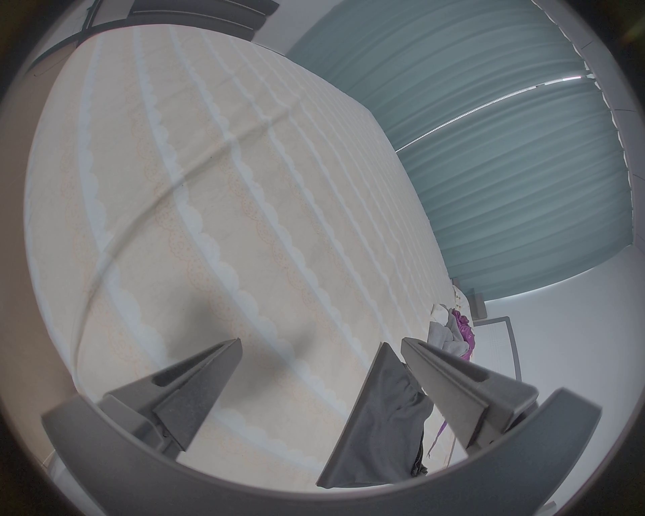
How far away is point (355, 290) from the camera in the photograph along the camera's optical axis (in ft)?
0.834

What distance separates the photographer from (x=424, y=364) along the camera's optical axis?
67mm

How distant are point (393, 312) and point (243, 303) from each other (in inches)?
11.29

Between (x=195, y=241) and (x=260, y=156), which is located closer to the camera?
(x=195, y=241)

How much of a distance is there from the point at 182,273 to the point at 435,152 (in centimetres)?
165.6

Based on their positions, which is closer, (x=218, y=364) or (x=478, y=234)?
(x=218, y=364)

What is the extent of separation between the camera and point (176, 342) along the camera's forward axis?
3.57 inches

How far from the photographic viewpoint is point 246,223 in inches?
6.35

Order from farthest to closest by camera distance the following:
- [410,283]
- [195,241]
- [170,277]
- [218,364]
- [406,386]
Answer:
[410,283]
[406,386]
[195,241]
[170,277]
[218,364]

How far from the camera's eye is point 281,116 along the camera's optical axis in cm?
24.4

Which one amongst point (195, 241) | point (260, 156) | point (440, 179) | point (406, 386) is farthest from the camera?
point (440, 179)

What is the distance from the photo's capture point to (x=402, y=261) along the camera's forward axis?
1.403ft

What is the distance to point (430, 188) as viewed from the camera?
126.0cm

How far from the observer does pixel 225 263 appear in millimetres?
137

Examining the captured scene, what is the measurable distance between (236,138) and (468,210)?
5.485 ft

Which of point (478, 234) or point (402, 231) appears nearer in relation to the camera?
point (402, 231)

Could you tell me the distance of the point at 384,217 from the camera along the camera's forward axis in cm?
42.7

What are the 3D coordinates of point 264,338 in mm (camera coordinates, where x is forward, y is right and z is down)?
(141, -50, 70)

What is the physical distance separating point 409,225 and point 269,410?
64.6 centimetres

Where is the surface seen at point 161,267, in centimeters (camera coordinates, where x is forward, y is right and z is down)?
(9.9, -11.7, 0.7)

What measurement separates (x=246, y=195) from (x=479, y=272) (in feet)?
6.467

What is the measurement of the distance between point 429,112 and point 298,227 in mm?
1598

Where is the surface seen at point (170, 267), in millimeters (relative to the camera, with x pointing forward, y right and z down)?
(104, -112, 7)
